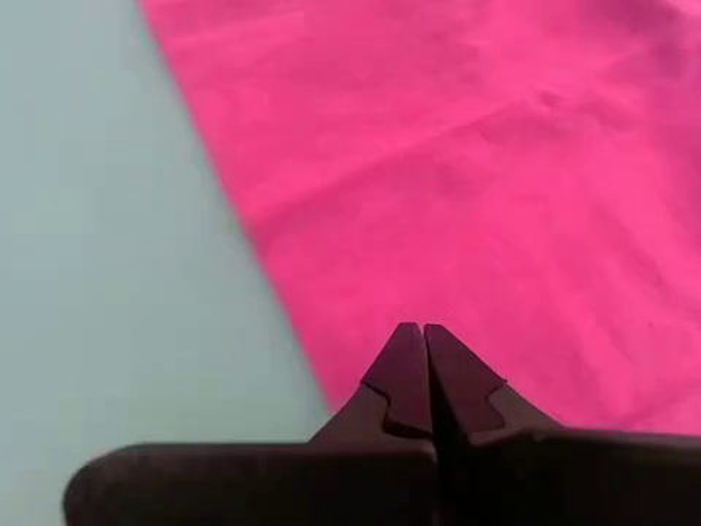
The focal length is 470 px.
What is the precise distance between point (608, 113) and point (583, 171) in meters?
0.030

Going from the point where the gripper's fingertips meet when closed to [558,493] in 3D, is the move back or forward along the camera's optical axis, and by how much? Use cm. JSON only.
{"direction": "back", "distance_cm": 7.0}

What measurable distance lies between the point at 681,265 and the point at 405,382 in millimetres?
142

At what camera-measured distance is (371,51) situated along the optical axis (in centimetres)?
18.0

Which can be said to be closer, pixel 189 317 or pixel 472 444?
pixel 472 444

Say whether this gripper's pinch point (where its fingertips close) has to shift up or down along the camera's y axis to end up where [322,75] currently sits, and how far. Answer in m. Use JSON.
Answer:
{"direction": "up", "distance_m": 0.089}

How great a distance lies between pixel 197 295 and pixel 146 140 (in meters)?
0.060

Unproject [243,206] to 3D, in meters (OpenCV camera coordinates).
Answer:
(-0.036, -0.019, 0.159)

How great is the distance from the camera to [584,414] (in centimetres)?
14.4

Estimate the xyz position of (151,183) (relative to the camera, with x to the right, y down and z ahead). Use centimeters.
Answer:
(-6.8, -2.7, 16.3)

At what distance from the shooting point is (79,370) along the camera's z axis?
14.2 cm

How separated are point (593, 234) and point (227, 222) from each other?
0.128 metres

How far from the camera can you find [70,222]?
156 mm

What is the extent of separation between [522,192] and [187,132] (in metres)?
0.121

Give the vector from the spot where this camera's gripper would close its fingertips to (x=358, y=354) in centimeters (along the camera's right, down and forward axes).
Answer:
(-1.1, 0.9, 3.7)

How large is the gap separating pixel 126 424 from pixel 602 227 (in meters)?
0.169

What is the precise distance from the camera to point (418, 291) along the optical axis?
153 millimetres

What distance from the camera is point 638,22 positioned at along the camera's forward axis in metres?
0.197

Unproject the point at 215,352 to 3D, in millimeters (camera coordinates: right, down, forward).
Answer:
(-42, 28, 147)

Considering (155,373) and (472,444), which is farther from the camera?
(155,373)

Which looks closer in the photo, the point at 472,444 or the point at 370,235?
the point at 472,444

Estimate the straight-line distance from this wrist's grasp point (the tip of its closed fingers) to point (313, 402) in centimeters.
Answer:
4.9

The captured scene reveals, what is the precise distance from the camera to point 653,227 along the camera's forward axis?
0.549ft

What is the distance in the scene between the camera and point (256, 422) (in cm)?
14.1

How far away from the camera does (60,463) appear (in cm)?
13.4
